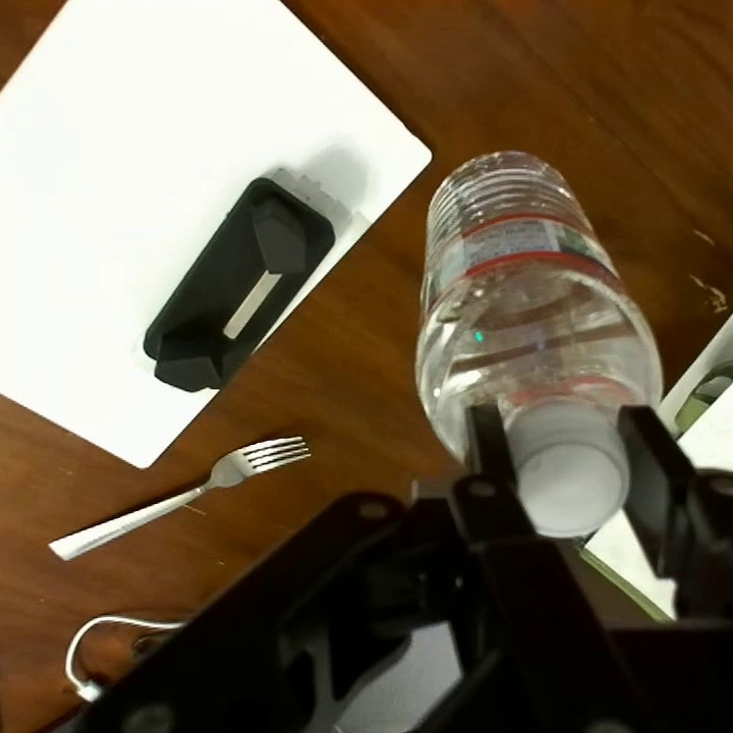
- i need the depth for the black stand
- Looks like 18.1 inches.
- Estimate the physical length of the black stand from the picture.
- That's around 5.9 inches.
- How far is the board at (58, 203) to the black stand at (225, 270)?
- That's roughly 3.9 inches.
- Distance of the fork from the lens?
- Looks like 21.7 inches.
